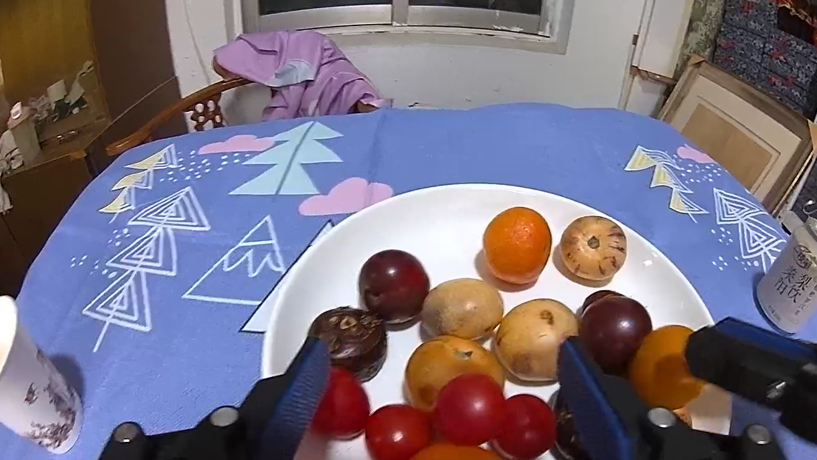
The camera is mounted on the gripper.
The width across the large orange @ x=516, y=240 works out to 4.3 centimeters.
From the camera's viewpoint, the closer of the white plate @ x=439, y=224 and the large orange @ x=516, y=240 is the large orange.
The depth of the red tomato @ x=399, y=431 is 13.7 centimeters.
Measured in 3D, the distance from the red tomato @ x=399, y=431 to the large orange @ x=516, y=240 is 12.7 centimeters.
